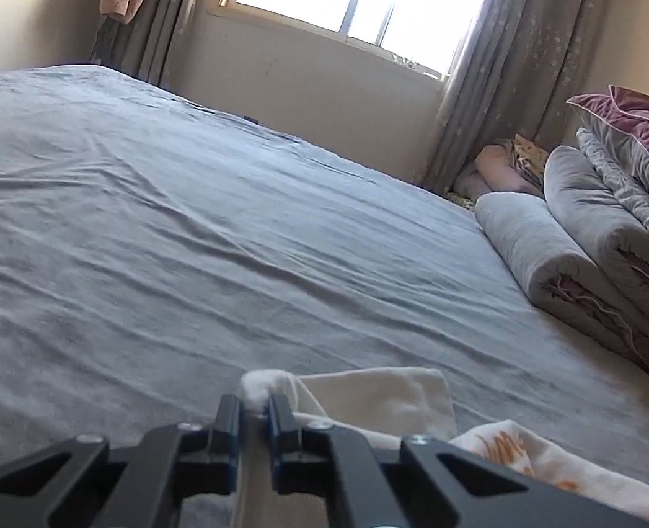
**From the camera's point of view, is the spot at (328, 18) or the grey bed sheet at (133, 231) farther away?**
the spot at (328, 18)

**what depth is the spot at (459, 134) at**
around 2.30m

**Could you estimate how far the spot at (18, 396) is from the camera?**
around 0.20m

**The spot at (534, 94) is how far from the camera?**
around 2.26m

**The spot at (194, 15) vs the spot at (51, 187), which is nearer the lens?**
the spot at (51, 187)

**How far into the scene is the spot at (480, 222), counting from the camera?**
around 1.26m

